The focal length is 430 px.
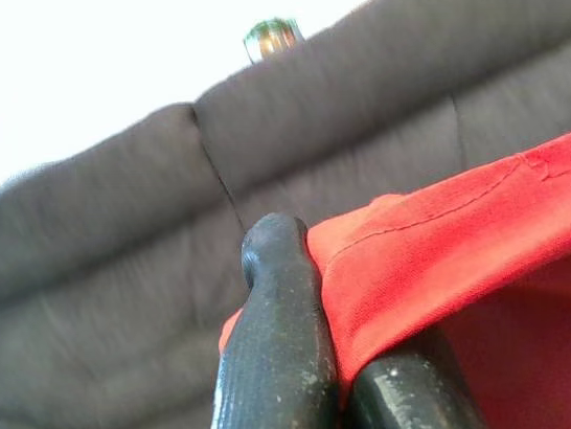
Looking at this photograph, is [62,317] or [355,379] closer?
[355,379]

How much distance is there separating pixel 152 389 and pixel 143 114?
1.666 feet

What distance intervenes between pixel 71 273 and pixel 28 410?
285mm

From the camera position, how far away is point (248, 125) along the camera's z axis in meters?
0.71

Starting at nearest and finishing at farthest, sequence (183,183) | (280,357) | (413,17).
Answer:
(280,357) < (413,17) < (183,183)

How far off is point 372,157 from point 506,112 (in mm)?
218

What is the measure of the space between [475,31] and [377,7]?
0.504 ft

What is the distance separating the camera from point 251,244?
0.09 meters

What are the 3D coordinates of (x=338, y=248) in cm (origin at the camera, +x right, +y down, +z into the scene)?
(0.8, 0.5, 6.5)

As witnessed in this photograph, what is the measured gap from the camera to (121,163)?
738mm

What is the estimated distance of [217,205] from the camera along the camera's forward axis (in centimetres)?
76.9

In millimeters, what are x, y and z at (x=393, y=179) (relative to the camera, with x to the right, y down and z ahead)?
(177, -58, 697)

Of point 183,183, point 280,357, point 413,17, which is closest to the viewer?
point 280,357

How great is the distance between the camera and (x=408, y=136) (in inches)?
27.42

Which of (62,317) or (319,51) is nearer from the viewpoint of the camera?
(319,51)

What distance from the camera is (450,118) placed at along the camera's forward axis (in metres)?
0.68

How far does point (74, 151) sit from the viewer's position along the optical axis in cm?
77.3

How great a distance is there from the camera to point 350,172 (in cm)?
71.5

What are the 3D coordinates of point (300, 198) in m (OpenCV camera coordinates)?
(0.025, -0.028, 0.734)

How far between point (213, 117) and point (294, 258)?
69.0cm

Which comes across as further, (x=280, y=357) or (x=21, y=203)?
(x=21, y=203)

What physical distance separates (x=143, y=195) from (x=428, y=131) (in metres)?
0.49

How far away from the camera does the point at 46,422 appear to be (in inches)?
32.12
